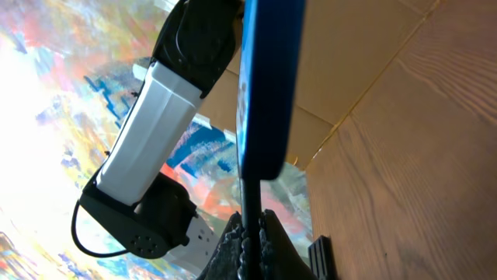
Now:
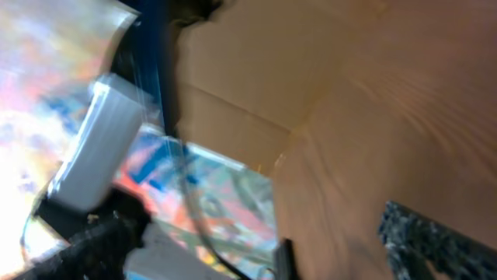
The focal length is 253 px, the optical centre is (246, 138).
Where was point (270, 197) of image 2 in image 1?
[303, 191]
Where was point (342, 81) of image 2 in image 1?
[396, 72]
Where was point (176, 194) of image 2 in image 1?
[208, 180]
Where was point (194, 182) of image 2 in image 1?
[227, 170]
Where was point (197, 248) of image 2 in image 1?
hidden
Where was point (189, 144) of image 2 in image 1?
[225, 131]
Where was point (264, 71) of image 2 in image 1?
[308, 59]
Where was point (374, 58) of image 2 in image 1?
[441, 47]
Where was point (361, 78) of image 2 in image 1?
[422, 69]
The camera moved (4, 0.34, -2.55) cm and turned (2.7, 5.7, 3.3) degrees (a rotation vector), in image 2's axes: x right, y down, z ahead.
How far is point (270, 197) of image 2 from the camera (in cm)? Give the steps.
Match in image 1: (303, 191)
Lens distortion: small
With the camera's turn undone = (303, 191) rotated by (-2.7, -5.7, -3.3) degrees = (281, 200)
Disparity in x = 281 − 270 = 11 px
Pixels from centre = 281 − 246 = 35 px
Depth = (focal length × move right − pixels from centre × move ahead) / disparity = (253 × 4 − 35 × (-2.55)) / 11 = (1012 − (-89.25)) / 11 = 1101.25 / 11 = 100.1 cm
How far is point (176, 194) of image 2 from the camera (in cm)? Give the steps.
Match in image 1: (208, 180)
Lens distortion: small
With the camera's turn undone = (208, 180) rotated by (-2.7, -5.7, -3.3) degrees = (184, 196)
Disparity in x = 184 − 176 = 8 px, too small to triangulate
Estimated depth ≈ 102.5 cm
